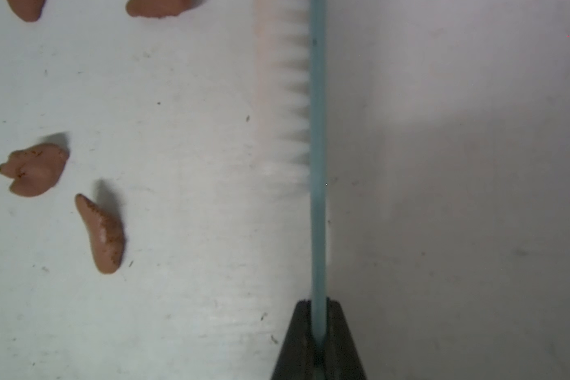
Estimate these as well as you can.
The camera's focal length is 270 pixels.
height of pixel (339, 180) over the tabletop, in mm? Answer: 0
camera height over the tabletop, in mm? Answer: 97
